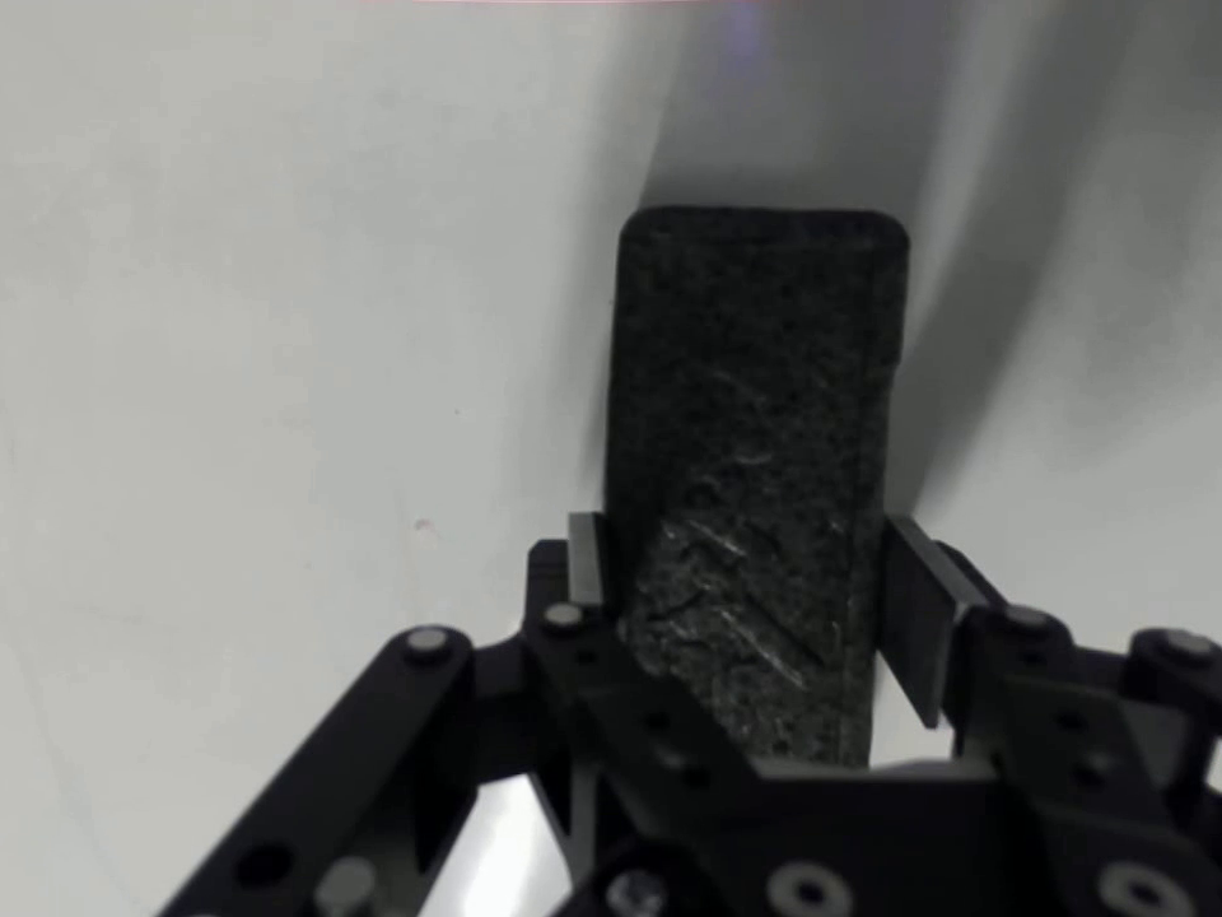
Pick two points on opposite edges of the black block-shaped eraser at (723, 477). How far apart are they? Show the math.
Real span ~ 4.9 cm
Edge pixels: (604, 468), (882, 490)
Apparent span = sqrt((882 - 604)**2 + (490 - 468)**2) = 279 px
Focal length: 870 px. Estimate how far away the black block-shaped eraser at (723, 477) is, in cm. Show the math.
Depth = focal length * real span / apparent span = 870 * 4.9 / 279 = 15.3 cm
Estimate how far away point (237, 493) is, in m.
0.188
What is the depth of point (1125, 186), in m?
0.163
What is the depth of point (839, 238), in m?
0.148
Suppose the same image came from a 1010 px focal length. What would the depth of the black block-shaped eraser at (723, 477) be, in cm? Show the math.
Depth = focal length * real span / apparent span = 1010 * 4.9 / 279 = 17.7 cm
